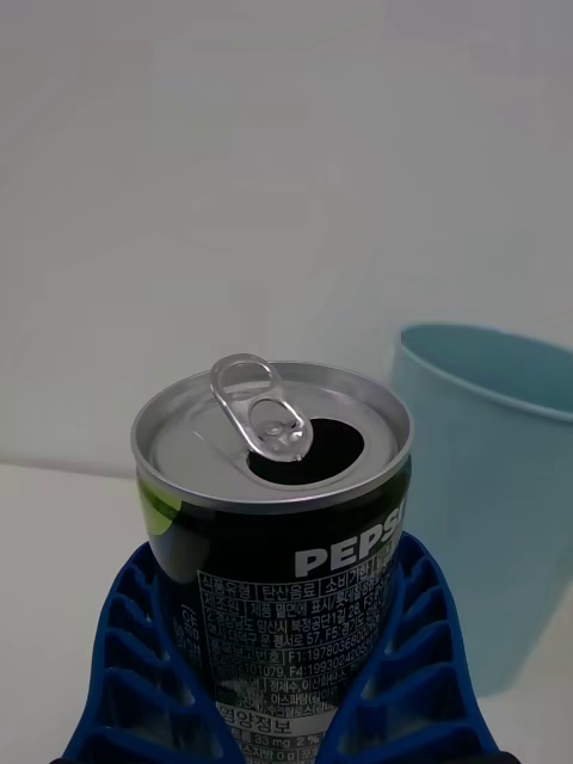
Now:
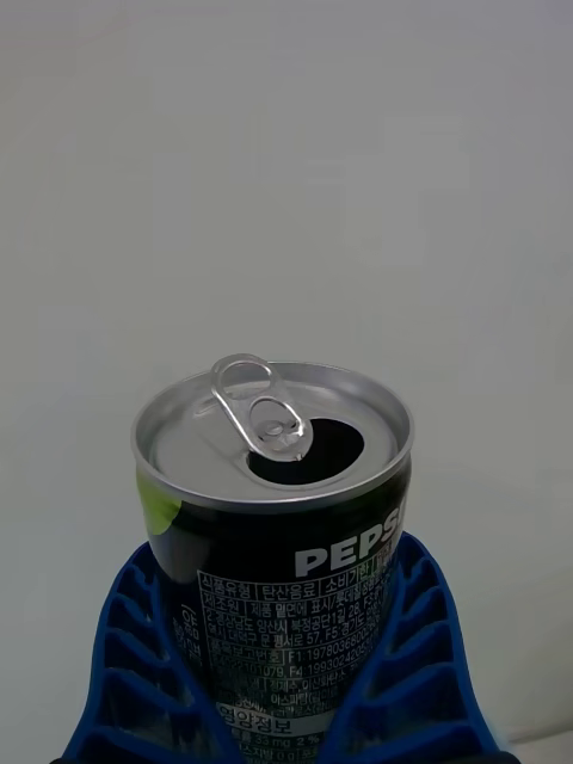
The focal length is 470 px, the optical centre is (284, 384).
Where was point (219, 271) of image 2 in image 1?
[518, 98]
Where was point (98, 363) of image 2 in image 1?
[430, 144]
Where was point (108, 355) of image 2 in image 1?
[437, 140]
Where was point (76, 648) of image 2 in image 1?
[345, 338]
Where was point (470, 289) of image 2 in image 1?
out of view
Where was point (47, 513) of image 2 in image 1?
[365, 237]
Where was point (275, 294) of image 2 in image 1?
[546, 122]
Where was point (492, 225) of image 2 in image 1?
out of view
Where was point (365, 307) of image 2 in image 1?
out of view
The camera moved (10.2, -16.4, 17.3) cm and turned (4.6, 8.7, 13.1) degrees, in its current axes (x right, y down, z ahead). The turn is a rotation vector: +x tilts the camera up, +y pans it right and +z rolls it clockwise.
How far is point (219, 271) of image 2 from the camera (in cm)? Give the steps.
Same point in image 1: (518, 98)
Lens distortion: small
With the camera's turn undone = (518, 98) rotated by (-4.6, -8.7, -13.1) degrees = (368, 127)
Parallax in x = 368 - 219 = 149 px
Pixels from centre = 368 - 284 = 84 px
Depth = (focal length * move right - pixels from centre * move ahead) / parallax = (470 * 10.2 - 84 * 17.3) / 149 = (4794 - 1453.2) / 149 = 3340.8 / 149 = 22.4 cm
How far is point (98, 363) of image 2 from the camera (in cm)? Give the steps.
Same point in image 1: (430, 144)
Lens distortion: small
With the camera's turn undone = (430, 144) rotated by (-4.6, -8.7, -13.1) degrees = (302, 178)
Parallax in x = 302 - 98 = 204 px
Pixels from centre = 302 - 284 = 18 px
Depth = (focal length * move right - pixels from centre * move ahead) / parallax = (470 * 10.2 - 18 * 17.3) / 204 = (4794 - 311.4) / 204 = 4482.6 / 204 = 22.0 cm
